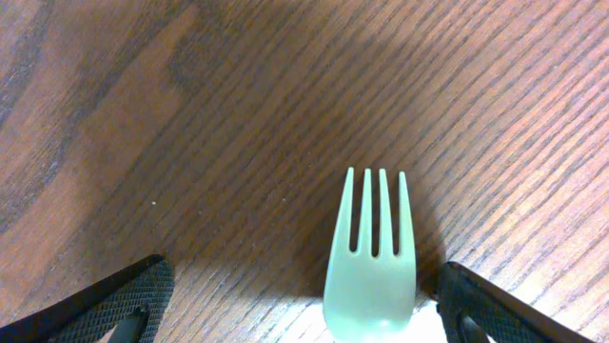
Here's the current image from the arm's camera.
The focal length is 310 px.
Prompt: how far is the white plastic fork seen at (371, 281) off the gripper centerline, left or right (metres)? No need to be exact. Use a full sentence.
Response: The arm's lateral step to align the jaws with the white plastic fork seen at (371, 281) is 0.02 metres to the right.

